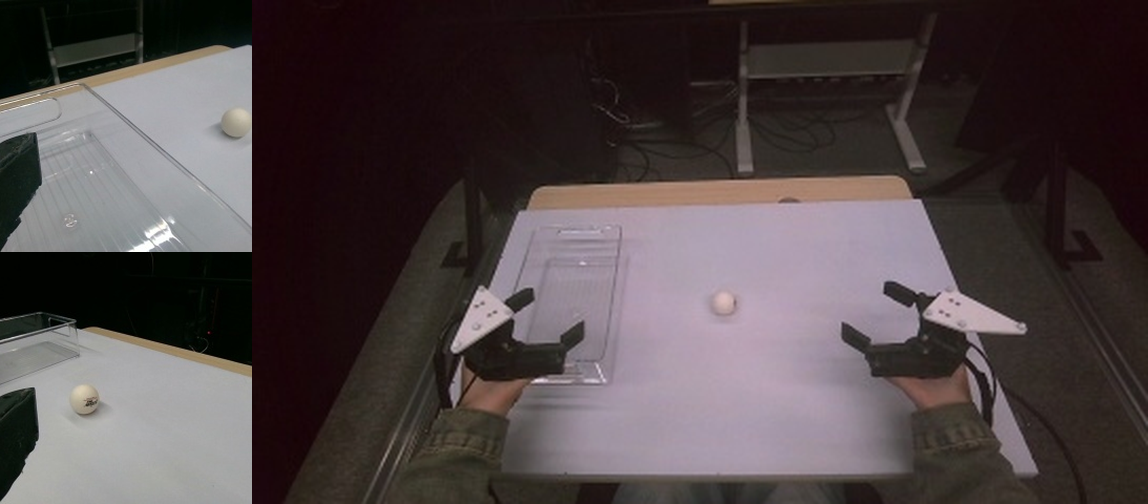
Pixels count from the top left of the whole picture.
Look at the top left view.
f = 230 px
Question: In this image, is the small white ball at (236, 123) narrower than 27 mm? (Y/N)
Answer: N.

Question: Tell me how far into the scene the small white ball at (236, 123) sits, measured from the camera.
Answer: 12 in.

